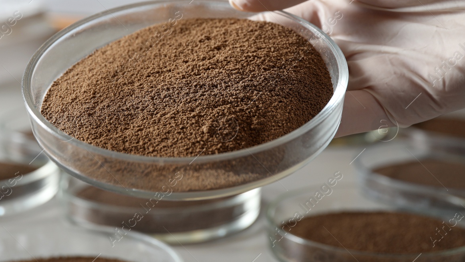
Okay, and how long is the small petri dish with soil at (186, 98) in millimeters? 101
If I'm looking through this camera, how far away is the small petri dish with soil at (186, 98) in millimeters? 272
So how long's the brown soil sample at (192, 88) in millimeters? 94
